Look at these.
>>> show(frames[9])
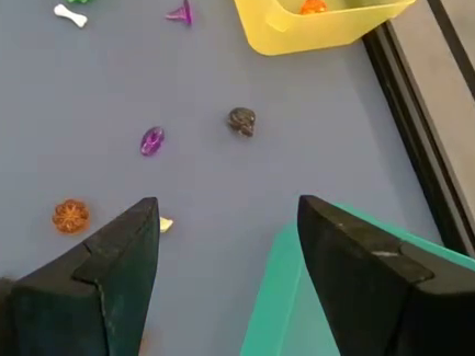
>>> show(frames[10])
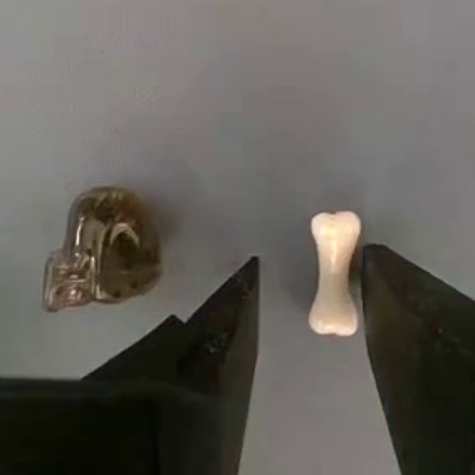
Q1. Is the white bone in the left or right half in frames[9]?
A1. left

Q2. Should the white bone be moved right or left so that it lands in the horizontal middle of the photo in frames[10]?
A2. left

